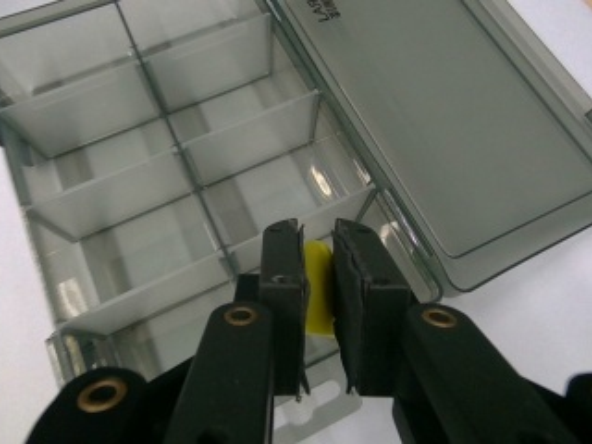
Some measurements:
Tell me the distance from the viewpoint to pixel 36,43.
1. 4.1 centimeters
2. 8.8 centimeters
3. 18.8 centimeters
3.
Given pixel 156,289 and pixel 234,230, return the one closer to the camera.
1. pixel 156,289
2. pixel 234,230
1.
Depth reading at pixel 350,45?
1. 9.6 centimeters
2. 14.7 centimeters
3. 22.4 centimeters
3.
